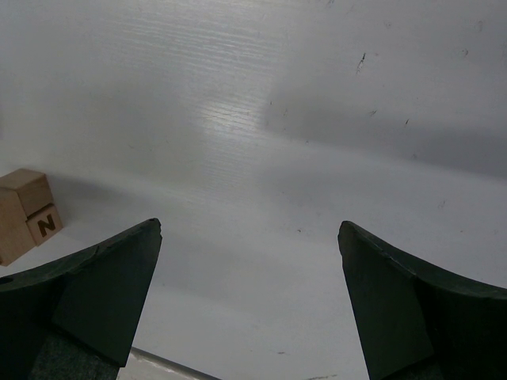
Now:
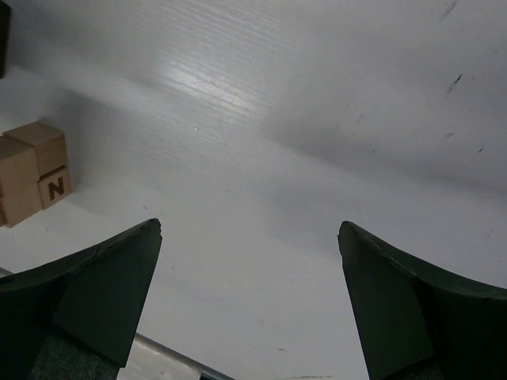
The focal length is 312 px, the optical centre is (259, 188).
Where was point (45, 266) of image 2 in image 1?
on the gripper
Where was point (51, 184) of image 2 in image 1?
[40, 222]
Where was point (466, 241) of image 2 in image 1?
[424, 218]
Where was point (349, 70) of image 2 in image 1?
[263, 71]
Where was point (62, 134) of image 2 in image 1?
[43, 175]
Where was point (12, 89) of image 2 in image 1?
out of view
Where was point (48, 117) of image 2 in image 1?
[29, 162]
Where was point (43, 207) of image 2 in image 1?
[37, 244]
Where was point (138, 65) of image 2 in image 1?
[87, 102]
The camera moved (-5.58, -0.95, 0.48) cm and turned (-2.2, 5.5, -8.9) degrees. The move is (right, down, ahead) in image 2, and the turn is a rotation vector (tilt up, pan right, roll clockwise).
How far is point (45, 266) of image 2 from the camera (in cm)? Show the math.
In image 1: it moves with the camera, so can't triangulate
Depth by eye ~ 9.1 cm
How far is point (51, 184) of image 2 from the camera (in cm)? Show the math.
In image 1: (40, 222)
Lens distortion: small
Without the rotation = (40, 222) rotated by (2.2, -5.5, 8.9) degrees = (-10, 173)
Parallax in x = -10 - 51 = -61 px
Pixels from centre = -10 - 259 = -269 px
Depth = (focal length * move right - pixels from centre * move ahead) / parallax = (312 * (-5.58) - (-269) * 0.48) / (-61) = (-1740.96 - (-129.12)) / (-61) = -1611.84 / (-61) = 26.4 cm
